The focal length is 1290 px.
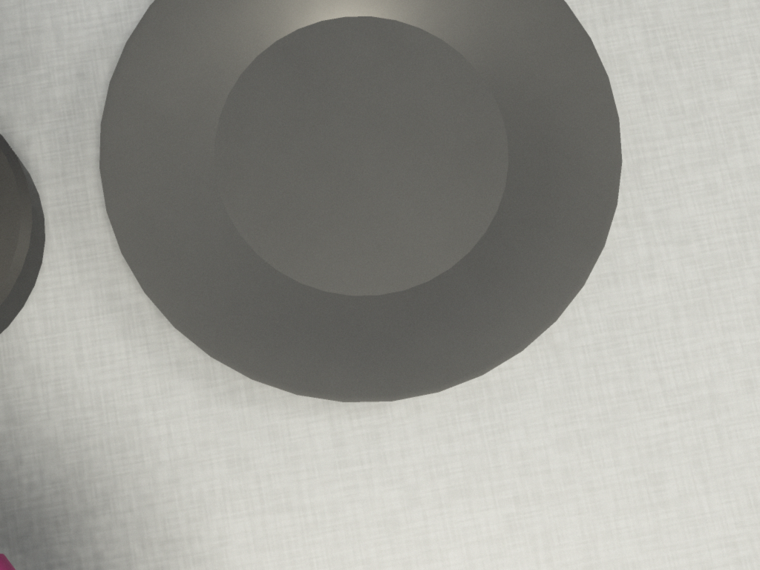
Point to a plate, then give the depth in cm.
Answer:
[361, 183], 61.7 cm

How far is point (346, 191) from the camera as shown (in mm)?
616

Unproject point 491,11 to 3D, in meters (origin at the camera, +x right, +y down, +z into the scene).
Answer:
(0.055, -0.134, 0.632)

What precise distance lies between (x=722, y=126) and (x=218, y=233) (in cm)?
25.2

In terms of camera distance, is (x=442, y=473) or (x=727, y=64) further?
(x=727, y=64)

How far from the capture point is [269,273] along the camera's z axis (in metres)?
0.604

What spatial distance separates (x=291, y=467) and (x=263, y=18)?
0.717 ft

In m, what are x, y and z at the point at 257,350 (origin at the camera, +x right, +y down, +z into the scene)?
(-0.056, 0.030, 0.586)

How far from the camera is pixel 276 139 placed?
62.1 centimetres

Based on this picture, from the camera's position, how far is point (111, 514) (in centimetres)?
58.2

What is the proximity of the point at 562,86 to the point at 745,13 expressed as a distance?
0.352ft

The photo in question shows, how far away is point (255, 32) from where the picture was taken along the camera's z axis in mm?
630

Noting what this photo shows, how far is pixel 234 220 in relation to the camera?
2.004ft

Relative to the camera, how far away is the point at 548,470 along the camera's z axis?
0.593m

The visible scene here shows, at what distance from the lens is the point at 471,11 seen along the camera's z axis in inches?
24.92

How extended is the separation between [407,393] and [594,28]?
21.1cm
